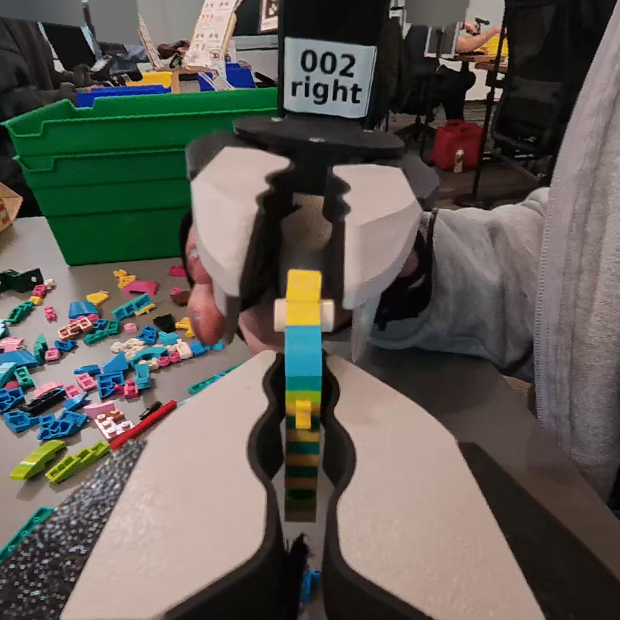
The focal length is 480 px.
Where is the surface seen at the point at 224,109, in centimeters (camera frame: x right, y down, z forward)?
(-10.7, -23.5, 64.8)

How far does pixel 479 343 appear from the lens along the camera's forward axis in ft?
1.06

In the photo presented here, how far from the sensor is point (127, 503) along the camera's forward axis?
0.247ft

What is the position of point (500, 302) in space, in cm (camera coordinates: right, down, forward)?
(11.9, 0.0, 31.2)

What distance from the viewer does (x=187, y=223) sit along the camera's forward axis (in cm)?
28.5

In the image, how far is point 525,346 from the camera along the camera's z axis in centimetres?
32.0

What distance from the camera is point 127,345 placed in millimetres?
346

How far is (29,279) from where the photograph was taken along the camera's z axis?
17.69 inches

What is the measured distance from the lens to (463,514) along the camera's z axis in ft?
0.25

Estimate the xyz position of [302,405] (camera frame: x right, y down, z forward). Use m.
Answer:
(-0.002, 0.022, 0.106)

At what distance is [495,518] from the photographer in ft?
0.24

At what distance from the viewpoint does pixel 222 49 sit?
7.316 feet
